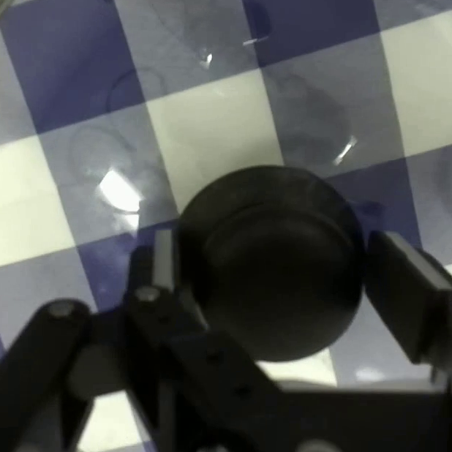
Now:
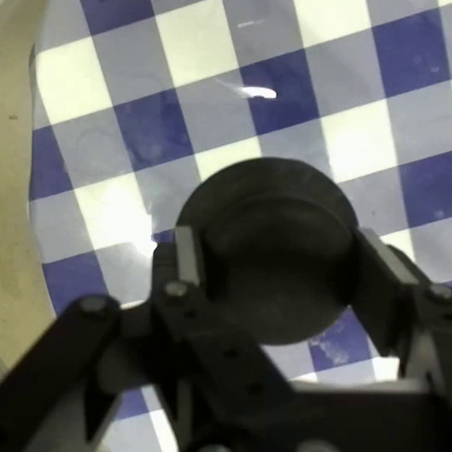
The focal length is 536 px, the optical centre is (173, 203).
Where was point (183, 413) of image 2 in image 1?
on the gripper
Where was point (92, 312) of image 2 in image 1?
on the gripper
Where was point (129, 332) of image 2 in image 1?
on the gripper
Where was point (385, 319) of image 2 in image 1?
on the gripper
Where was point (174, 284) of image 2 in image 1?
on the gripper
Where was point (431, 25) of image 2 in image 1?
out of view
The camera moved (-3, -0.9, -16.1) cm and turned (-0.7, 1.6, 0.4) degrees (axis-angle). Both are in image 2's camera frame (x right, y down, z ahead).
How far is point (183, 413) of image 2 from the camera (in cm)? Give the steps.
In image 1: it moves with the camera, so can't triangulate
Depth: about 10.8 cm
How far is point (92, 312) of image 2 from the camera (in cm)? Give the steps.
In image 1: it moves with the camera, so can't triangulate
Depth: about 11.5 cm
